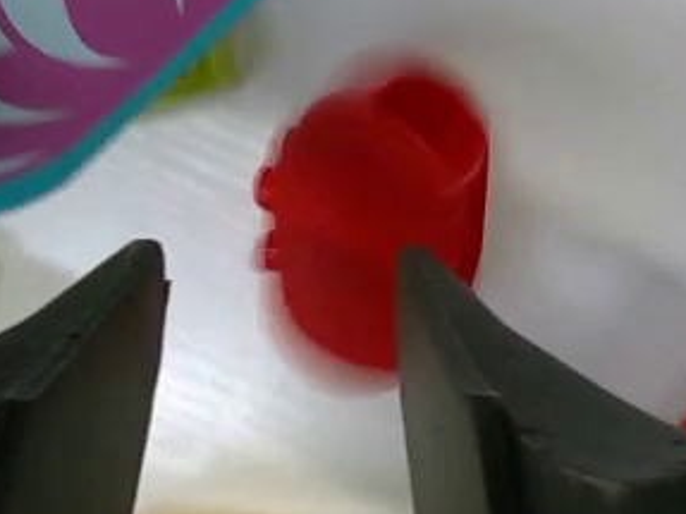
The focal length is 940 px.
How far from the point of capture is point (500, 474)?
0.071 meters

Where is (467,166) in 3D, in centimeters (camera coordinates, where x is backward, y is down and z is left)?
(-19.3, -1.9, -2.5)

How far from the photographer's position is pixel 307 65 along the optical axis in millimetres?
224

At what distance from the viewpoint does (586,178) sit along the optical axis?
22.0cm

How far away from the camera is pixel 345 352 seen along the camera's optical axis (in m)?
0.201

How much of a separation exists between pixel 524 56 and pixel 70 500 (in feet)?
0.504

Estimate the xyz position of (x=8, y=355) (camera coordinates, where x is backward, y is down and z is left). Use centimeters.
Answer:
(-9.8, 1.0, 3.5)

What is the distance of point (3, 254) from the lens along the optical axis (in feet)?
0.807

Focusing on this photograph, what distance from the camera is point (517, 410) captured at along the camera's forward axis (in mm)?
84

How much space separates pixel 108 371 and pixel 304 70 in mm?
127

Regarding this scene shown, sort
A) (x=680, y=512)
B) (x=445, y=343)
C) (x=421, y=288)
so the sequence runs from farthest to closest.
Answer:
1. (x=421, y=288)
2. (x=445, y=343)
3. (x=680, y=512)

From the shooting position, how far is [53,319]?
109 mm

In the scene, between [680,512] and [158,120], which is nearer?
[680,512]

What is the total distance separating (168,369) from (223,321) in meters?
0.020

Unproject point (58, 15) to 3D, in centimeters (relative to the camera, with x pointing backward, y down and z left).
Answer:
(-7.2, -1.9, 2.2)

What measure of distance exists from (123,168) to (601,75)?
0.390 ft

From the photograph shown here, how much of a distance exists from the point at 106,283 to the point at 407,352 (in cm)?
4.2

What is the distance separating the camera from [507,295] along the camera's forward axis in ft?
0.748

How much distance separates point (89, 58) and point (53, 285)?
0.181 meters

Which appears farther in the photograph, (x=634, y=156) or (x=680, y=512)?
(x=634, y=156)

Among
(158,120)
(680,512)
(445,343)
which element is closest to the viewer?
(680,512)

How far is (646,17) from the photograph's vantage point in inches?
8.27

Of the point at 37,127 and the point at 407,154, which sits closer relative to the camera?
the point at 37,127
